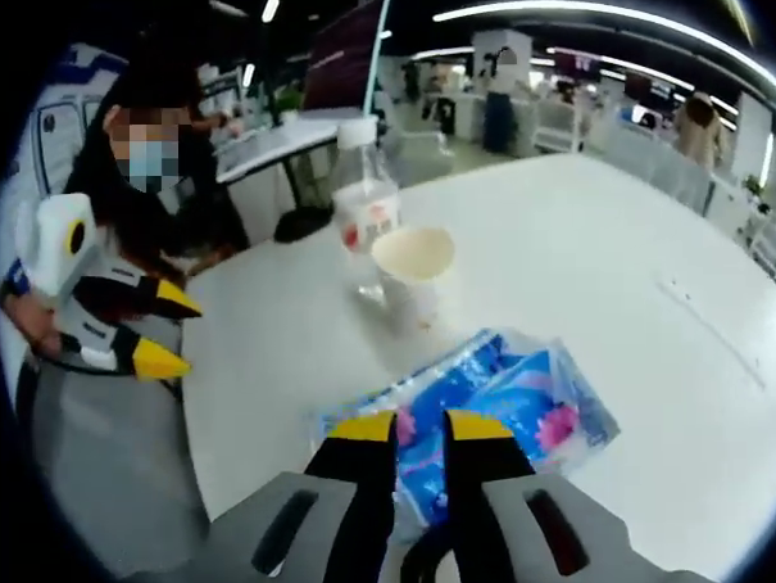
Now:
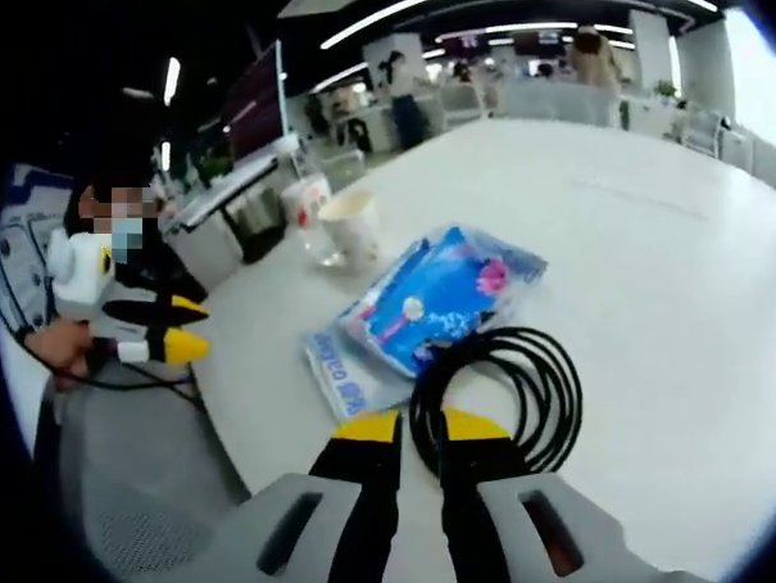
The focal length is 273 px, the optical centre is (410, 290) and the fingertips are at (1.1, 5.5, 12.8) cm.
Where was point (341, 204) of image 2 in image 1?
[406, 244]
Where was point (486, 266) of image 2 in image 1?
[556, 409]
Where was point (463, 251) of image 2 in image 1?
[540, 381]
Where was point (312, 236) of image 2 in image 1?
[357, 260]
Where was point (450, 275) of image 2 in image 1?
[515, 408]
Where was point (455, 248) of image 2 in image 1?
[534, 375]
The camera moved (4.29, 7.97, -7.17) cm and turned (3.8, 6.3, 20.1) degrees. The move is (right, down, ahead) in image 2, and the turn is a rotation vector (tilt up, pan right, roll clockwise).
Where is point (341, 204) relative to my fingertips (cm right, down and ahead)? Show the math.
Same point in image 1: (406, 244)
Lens distortion: small
Corrected for the turn = (406, 244) rotated by (-3.8, -6.3, -20.1) degrees = (364, 271)
Disparity in y = 271 - 204 = 67 px
Pixels from centre = 271 - 290 = -19 px
Depth = (focal length * move down - pixels from centre * move ahead) / disparity = (273 * 7.97 - (-19) * (-7.17)) / 67 = (2175.81 - 136.23) / 67 = 2039.58 / 67 = 30.4 cm
Right of the camera ~ -8.2 cm
Down from the camera ~ -10.2 cm
From the fingertips = (right, down, depth) - fingertips = (-8.2, -10.2, 30.4) - (1.1, 5.5, 12.8) = (-9.3, -15.7, 17.6) cm
Would closing now pinch that exact spot? no
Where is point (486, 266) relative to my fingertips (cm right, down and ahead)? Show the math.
Same point in image 1: (556, 409)
Lens distortion: too large to triangulate
Depth by eye ~ 24.0 cm
Right of the camera ~ 6.9 cm
Down from the camera ~ -2.2 cm
From the fingertips = (right, down, depth) - fingertips = (6.9, -2.2, 24.0) - (1.1, 5.5, 12.8) = (5.8, -7.7, 11.2) cm
Would closing now pinch that exact spot? no
